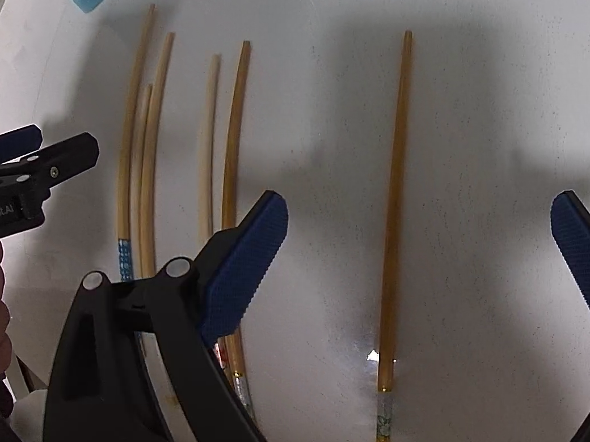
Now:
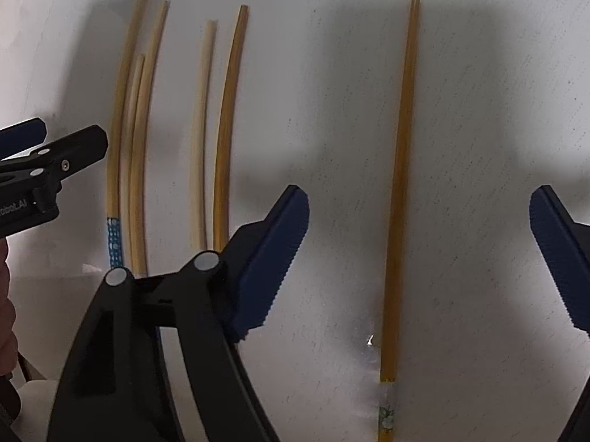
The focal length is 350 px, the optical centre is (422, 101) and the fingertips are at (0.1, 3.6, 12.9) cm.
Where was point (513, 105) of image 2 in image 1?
[509, 118]
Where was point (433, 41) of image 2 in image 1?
[429, 54]
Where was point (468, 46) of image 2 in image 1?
[463, 61]
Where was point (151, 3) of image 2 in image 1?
[156, 34]
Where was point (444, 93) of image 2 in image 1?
[440, 107]
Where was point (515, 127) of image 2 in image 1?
[512, 140]
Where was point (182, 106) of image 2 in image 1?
[190, 128]
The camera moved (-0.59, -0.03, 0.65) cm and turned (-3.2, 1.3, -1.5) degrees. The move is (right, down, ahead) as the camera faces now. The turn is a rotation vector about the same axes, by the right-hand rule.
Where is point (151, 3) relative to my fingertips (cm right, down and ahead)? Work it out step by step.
Match in image 1: (156, 34)
Lens distortion: too large to triangulate
Depth: about 17.5 cm
Right of the camera: about -18.1 cm
Down from the camera: about -6.5 cm
From the fingertips = (right, down, depth) - fingertips = (-18.1, -6.5, 17.5) - (0.1, 3.6, 12.9) = (-18.2, -10.1, 4.6) cm
Between the fingers? no
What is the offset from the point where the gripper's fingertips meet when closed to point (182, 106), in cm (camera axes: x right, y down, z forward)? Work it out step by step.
Match in image 1: (190, 128)
Lens distortion: too large to triangulate
Depth: about 15.6 cm
Right of the camera: about -12.8 cm
Down from the camera: about 0.2 cm
From the fingertips = (right, down, depth) - fingertips = (-12.8, 0.2, 15.6) - (0.1, 3.6, 12.9) = (-12.9, -3.4, 2.7) cm
Between the fingers? no
